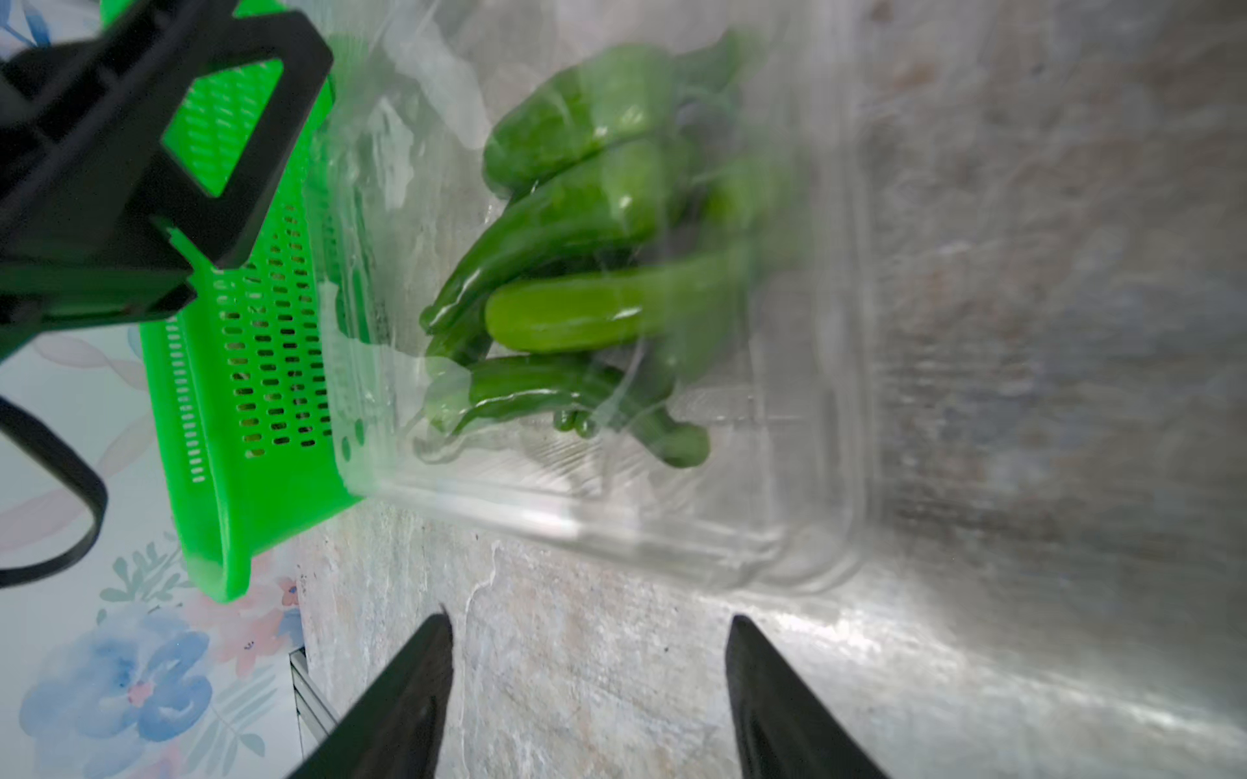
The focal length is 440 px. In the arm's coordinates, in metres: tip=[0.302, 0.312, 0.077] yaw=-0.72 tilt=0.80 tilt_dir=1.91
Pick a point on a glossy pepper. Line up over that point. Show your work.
Glossy pepper: at (608, 101)
Spot straight below the gripper: (730, 542)
Error right in the image ≈ -0.014 m
Error up in the image ≈ 0.115 m
Image right, in the arm's axes = (cos(yaw), sin(yaw)) = (cos(-0.72), sin(-0.72)) = (0.752, -0.659)
Image up, in the arm's axes = (-sin(yaw), cos(yaw)) = (0.659, 0.752)
Move = error right × image right + error up × image up = -0.014 × (0.752, -0.659) + 0.115 × (0.659, 0.752) = (0.065, 0.096) m
Goal = tip + move = (0.302, 0.312) + (0.065, 0.096) = (0.367, 0.408) m
Distance to move = √(0.065² + 0.096²) = 0.116 m
Lined up already (within 0.02 m)? 0.116 ≥ 0.02, so no
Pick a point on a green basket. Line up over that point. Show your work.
Green basket: at (236, 366)
Spot straight below the gripper: (730, 542)
Error right in the image ≈ -0.212 m
Error up in the image ≈ 0.048 m
Image right, in the arm's axes = (cos(yaw), sin(yaw)) = (cos(-0.72), sin(-0.72)) = (0.752, -0.659)
Image up, in the arm's axes = (-sin(yaw), cos(yaw)) = (0.659, 0.752)
Move = error right × image right + error up × image up = -0.212 × (0.752, -0.659) + 0.048 × (0.659, 0.752) = (-0.128, 0.176) m
Goal = tip + move = (0.302, 0.312) + (-0.128, 0.176) = (0.174, 0.488) m
Distance to move = √((-0.128)² + 0.176²) = 0.218 m
Lined up already (within 0.02 m)? 0.218 ≥ 0.02, so no
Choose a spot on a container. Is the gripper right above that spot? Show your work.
Container: at (630, 152)
Spot straight below the gripper: (730, 542)
Error right in the image ≈ -0.009 m
Error up in the image ≈ 0.103 m
Image right, in the arm's axes = (cos(yaw), sin(yaw)) = (cos(-0.72), sin(-0.72)) = (0.752, -0.659)
Image up, in the arm's axes = (-sin(yaw), cos(yaw)) = (0.659, 0.752)
Move = error right × image right + error up × image up = -0.009 × (0.752, -0.659) + 0.103 × (0.659, 0.752) = (0.061, 0.083) m
Goal = tip + move = (0.302, 0.312) + (0.061, 0.083) = (0.363, 0.395) m
Distance to move = √(0.061² + 0.083²) = 0.103 m
Lined up (within 0.02 m)? 0.103 ≥ 0.02, so no
